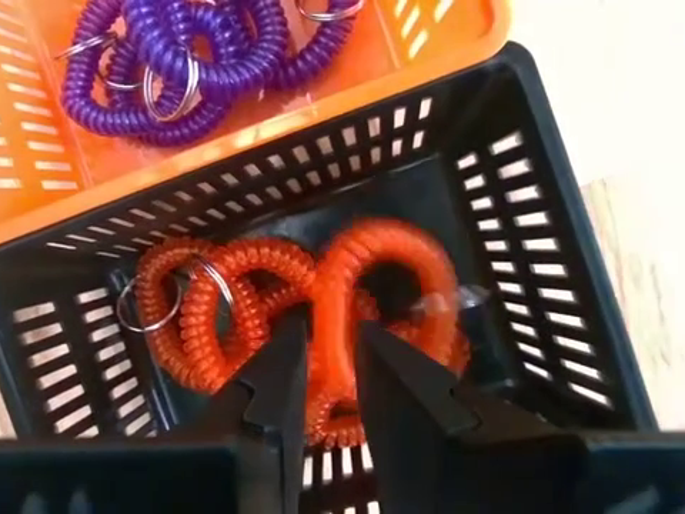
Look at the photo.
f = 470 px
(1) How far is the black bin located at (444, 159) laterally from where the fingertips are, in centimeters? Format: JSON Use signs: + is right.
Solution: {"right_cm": 4.1}
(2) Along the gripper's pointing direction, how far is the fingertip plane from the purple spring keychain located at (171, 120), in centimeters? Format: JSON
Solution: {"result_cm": 5.8}
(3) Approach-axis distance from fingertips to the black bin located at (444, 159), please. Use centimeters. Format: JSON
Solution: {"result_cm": 5.9}
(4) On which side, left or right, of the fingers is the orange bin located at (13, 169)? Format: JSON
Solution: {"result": "left"}
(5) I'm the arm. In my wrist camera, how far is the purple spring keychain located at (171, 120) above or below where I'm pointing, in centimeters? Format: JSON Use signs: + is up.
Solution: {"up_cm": 4.5}
